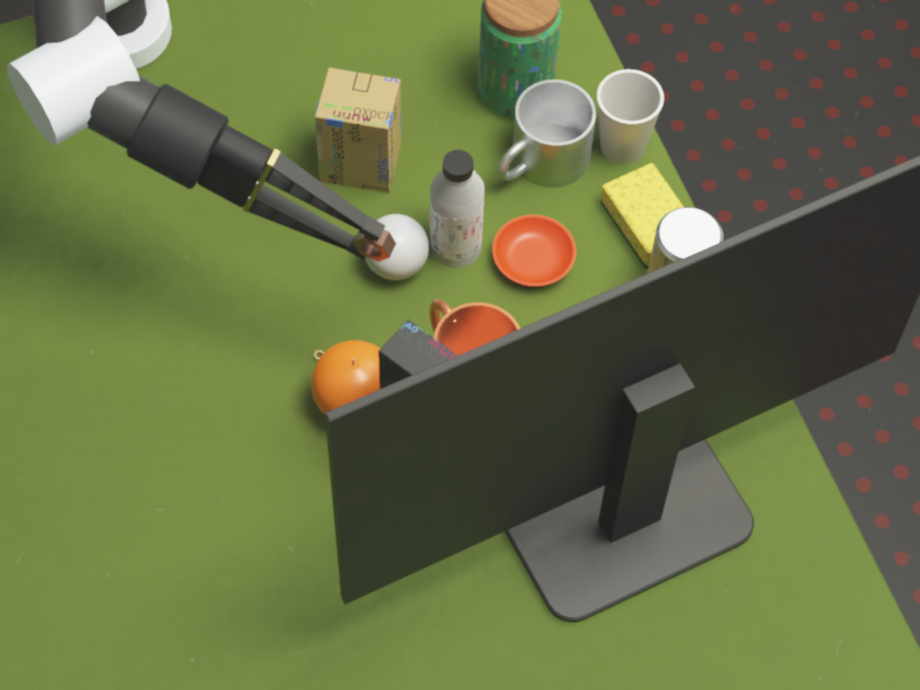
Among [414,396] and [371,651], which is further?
[371,651]

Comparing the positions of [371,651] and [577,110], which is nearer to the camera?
[371,651]

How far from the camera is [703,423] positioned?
1.836 m

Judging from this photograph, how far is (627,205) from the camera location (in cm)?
206.1

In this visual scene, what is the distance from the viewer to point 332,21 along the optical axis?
2214mm

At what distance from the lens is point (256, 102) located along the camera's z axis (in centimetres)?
215.8

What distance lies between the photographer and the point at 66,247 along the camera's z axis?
2.064m

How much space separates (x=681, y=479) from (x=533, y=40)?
18.52 inches

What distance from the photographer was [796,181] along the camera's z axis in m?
2.959

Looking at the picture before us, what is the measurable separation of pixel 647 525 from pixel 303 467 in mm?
337

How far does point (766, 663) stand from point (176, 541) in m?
0.566

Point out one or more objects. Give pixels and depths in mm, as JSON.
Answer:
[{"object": "sponge", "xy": [639, 207], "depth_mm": 2060}, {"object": "ball", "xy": [405, 249], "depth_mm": 2001}]

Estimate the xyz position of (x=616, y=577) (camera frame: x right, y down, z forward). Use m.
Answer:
(0.147, 0.218, 1.886)

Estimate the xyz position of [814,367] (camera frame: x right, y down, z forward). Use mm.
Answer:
(327, 20, 1852)

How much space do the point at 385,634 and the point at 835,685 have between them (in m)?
0.417

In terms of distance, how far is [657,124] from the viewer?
300.4 cm

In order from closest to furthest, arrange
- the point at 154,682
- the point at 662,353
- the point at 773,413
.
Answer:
the point at 662,353 → the point at 154,682 → the point at 773,413

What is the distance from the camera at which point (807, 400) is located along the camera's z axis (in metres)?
2.781
